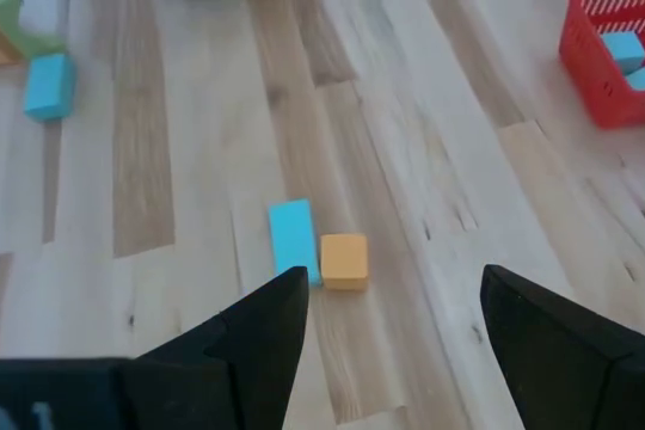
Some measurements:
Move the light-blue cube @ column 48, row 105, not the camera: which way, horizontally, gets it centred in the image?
Right.
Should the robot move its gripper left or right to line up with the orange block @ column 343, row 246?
Left.
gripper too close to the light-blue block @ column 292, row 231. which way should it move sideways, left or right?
Right.
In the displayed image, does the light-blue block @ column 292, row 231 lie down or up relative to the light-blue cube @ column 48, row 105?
Down.
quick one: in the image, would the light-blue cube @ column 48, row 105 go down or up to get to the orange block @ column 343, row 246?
Down.
